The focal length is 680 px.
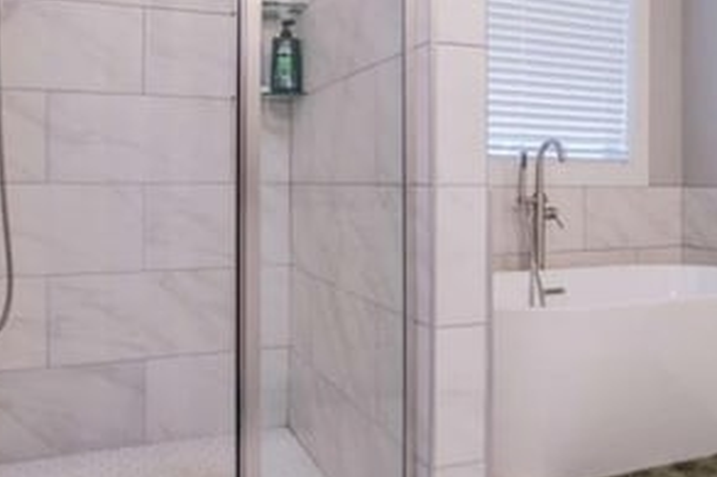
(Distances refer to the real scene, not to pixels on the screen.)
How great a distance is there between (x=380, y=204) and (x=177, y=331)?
1102mm

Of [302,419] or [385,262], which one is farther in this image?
[302,419]

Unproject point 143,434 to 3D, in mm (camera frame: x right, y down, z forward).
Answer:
(-736, 662, 2428)

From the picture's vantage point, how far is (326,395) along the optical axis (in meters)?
1.96

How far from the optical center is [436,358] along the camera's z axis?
58.9 inches

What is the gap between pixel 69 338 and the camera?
233cm

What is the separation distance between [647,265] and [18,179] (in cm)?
248

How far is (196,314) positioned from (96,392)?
408mm

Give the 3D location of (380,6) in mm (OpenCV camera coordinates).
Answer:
(56, -575, 1635)

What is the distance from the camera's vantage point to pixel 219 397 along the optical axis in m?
2.50

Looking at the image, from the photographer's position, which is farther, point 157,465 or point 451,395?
point 157,465

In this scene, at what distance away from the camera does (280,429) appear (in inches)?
71.7

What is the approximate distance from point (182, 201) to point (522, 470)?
4.66 feet

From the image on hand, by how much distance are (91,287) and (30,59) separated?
0.77 meters

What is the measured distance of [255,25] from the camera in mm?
1432

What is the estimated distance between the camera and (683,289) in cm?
276

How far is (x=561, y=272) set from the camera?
8.91 feet

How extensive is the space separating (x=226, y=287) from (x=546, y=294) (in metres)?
1.21

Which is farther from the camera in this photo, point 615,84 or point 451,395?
point 615,84

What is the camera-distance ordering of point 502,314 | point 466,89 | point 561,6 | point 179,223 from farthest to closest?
point 561,6
point 179,223
point 502,314
point 466,89

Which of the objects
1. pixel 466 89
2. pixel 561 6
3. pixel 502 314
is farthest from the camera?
pixel 561 6

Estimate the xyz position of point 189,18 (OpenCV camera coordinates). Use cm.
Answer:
(-59, -78, 236)

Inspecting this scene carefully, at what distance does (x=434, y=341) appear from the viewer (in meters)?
1.49
